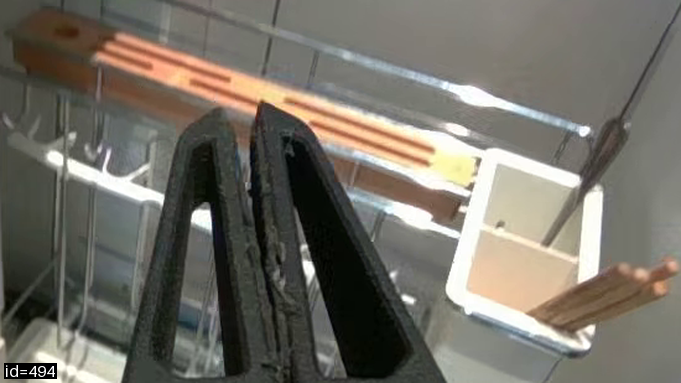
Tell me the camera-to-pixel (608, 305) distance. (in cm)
43.6 cm
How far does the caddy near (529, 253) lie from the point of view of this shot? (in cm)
52.9 cm
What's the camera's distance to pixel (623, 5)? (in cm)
69.8 cm
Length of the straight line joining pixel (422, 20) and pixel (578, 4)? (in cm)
12.6 cm
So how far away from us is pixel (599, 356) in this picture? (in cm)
55.1 cm
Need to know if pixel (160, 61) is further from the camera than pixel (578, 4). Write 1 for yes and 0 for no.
0
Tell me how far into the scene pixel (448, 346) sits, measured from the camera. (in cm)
49.6 cm
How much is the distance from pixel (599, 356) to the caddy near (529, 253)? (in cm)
8.3 cm
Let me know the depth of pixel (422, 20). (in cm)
74.2 cm
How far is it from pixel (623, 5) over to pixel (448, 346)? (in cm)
35.2 cm
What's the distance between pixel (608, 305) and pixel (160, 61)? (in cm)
34.2 cm
